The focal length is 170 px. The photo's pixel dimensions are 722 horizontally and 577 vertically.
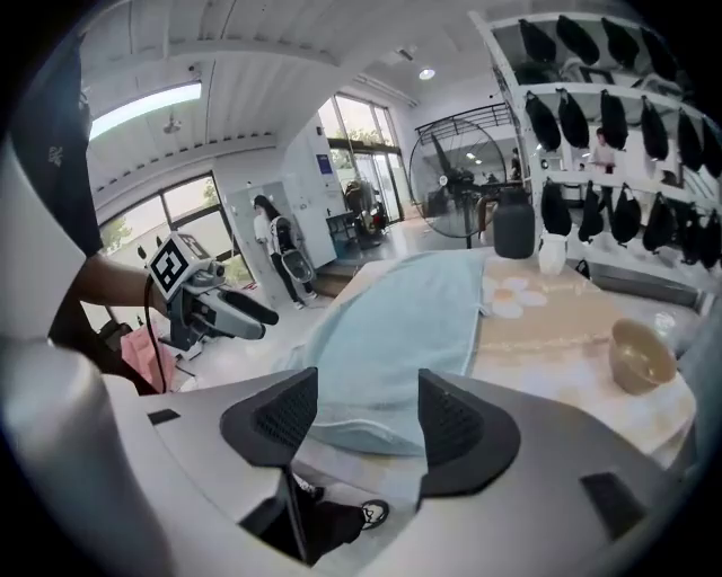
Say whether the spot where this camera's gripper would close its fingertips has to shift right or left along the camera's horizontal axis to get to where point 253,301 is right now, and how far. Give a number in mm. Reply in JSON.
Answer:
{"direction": "left", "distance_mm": 175}

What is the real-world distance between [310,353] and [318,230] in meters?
2.90

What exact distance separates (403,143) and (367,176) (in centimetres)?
214.8

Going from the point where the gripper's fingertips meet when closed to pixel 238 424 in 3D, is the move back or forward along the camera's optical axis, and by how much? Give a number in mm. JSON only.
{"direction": "back", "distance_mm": 69}

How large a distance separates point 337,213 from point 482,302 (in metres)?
3.61

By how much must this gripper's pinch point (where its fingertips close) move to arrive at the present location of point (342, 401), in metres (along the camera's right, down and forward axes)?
(-0.024, 0.110, 0.104)

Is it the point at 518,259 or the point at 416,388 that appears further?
the point at 518,259

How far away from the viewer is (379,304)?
0.42 meters

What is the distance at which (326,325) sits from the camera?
40.1cm

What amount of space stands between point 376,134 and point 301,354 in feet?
19.83

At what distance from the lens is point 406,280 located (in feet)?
1.66

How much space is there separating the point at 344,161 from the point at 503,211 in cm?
437.5

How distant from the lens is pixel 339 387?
9.23 inches

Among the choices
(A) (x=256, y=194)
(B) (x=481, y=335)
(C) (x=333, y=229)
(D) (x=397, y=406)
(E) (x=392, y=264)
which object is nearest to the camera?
(D) (x=397, y=406)

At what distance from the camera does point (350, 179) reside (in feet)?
12.35

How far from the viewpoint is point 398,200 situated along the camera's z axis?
4.96 metres

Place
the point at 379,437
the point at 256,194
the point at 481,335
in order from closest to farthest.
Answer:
the point at 379,437
the point at 481,335
the point at 256,194

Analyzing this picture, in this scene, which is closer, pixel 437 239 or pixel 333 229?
pixel 437 239

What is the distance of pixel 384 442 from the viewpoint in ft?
0.49

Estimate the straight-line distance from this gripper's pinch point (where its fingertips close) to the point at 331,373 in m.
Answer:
0.19

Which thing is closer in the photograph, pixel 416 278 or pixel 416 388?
pixel 416 388

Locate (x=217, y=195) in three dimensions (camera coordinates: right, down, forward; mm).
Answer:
(-2499, -1537, 2150)

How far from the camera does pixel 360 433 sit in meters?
0.17

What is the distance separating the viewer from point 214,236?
7.293ft

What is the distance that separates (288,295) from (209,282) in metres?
2.63

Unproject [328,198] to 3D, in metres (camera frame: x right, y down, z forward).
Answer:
(-0.740, -1.821, 3.296)

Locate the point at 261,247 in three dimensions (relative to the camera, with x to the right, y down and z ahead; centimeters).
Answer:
(-153.1, -57.2, 227.2)
